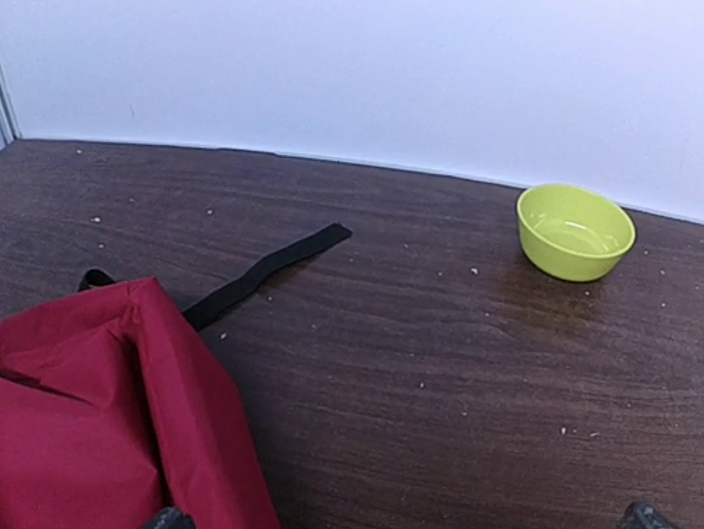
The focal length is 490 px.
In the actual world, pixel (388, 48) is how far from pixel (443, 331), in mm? ~324 mm
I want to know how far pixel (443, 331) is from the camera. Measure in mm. It's roughly 380 mm from the lens.
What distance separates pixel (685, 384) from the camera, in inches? 12.8 in or so.
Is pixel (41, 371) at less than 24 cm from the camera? no
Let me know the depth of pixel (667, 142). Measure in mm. The camera is 478 mm from pixel (667, 142).
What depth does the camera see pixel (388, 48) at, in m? It's roughly 0.513 m from the lens.
